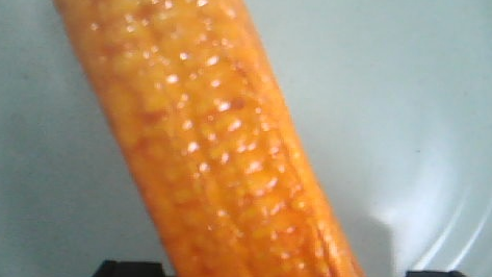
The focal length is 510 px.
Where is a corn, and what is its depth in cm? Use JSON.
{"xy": [165, 40], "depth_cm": 9.5}
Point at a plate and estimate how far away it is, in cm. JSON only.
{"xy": [451, 86], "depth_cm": 13.8}
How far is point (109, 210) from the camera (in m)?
0.13
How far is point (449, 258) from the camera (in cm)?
14.2
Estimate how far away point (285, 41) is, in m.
0.13
